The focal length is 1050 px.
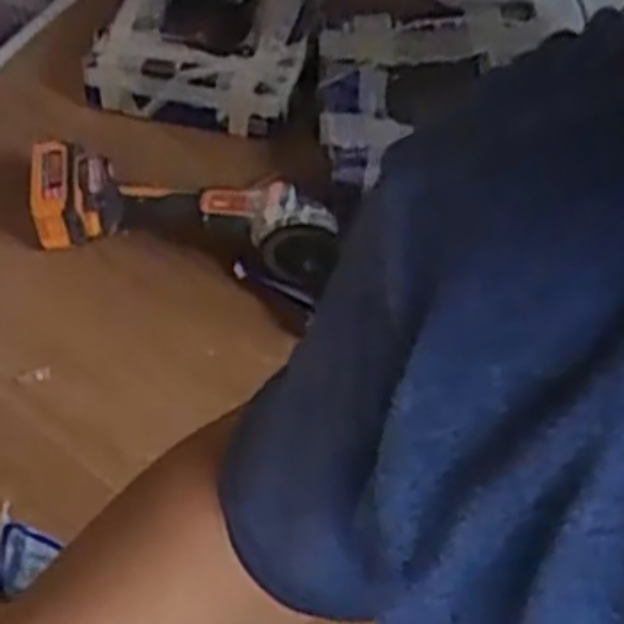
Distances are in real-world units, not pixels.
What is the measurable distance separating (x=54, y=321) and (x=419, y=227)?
1.025 metres

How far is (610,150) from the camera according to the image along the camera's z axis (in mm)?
194

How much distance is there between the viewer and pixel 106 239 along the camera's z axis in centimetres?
122.4

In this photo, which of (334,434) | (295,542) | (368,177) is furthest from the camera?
(368,177)

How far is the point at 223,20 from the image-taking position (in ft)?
4.523

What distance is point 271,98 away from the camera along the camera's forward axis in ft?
4.257

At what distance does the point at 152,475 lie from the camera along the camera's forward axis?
43.4cm

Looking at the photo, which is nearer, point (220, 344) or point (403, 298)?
point (403, 298)

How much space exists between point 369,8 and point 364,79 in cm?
12.3

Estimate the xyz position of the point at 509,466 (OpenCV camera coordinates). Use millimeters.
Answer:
(37, 30, 205)

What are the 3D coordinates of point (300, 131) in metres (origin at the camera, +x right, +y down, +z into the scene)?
(-0.017, -0.225, 1.344)

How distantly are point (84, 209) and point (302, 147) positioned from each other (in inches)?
12.10

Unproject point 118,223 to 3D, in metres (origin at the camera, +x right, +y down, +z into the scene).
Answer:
(-0.227, -0.103, 1.221)

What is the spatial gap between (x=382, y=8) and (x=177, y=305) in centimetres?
48.0

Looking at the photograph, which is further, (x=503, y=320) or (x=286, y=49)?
(x=286, y=49)

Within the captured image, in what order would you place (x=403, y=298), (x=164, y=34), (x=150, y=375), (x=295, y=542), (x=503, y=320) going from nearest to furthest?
1. (x=503, y=320)
2. (x=403, y=298)
3. (x=295, y=542)
4. (x=150, y=375)
5. (x=164, y=34)

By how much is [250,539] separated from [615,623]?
7.12 inches

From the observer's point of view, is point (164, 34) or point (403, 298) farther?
point (164, 34)

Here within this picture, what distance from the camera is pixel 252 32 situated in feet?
4.505

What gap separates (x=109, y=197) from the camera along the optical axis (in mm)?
1199

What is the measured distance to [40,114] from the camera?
1.333 metres

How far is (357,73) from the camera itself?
52.18 inches

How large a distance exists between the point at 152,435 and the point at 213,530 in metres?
0.706
